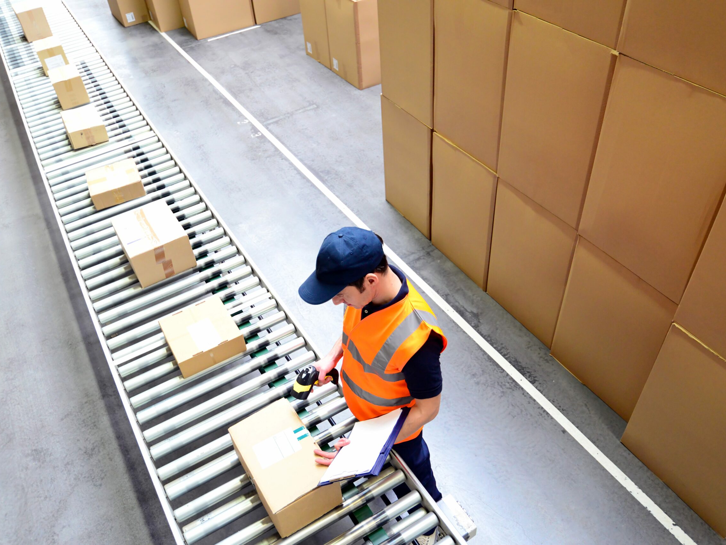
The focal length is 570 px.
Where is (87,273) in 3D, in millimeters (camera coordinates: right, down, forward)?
(-2075, 10, 4195)

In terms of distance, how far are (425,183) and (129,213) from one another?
8.50ft

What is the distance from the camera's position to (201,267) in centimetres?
435

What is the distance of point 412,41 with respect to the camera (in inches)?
181

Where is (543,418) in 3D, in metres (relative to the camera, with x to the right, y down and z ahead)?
(1.30, 1.06, 4.12)

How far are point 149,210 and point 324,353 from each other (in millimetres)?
1787

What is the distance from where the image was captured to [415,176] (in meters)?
5.37

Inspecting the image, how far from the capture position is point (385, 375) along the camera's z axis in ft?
8.07

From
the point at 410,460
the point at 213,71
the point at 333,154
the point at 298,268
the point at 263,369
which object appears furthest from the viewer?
the point at 213,71

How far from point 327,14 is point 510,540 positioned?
7.02 m

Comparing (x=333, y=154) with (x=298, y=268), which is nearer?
(x=298, y=268)

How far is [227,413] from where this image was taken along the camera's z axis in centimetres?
342

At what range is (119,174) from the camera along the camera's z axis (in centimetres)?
493

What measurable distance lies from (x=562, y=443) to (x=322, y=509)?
2.00 metres

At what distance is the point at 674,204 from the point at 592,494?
6.38 ft

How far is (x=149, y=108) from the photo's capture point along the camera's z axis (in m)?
8.04

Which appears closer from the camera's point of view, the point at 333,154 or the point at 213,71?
the point at 333,154

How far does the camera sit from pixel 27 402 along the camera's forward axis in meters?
4.46

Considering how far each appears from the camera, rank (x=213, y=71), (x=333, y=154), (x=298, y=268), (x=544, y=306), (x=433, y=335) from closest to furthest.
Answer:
(x=433, y=335)
(x=544, y=306)
(x=298, y=268)
(x=333, y=154)
(x=213, y=71)

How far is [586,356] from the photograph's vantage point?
162 inches

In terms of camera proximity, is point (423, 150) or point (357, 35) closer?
point (423, 150)

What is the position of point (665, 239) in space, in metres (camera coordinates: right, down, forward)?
(1.62, -0.18, 3.07)

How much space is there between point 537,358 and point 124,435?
3235 mm
